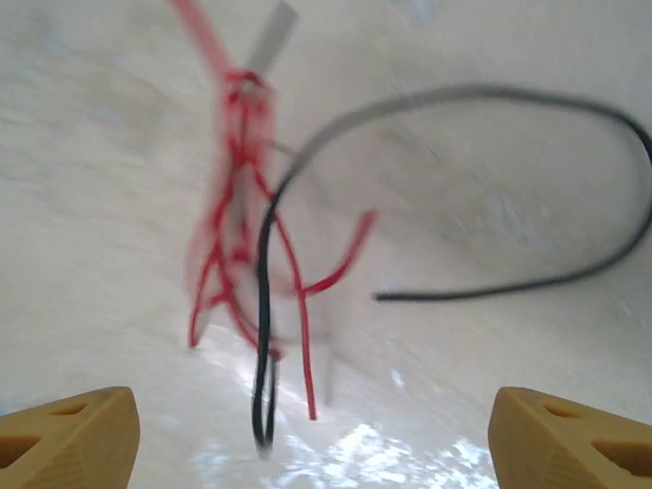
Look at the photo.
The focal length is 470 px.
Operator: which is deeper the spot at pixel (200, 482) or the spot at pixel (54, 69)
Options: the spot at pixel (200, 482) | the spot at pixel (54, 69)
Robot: the spot at pixel (54, 69)
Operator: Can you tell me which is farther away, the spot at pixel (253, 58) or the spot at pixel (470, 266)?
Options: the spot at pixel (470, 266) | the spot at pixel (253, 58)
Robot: the spot at pixel (253, 58)
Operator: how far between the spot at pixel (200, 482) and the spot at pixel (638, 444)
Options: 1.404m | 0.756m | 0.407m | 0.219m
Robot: 0.219m
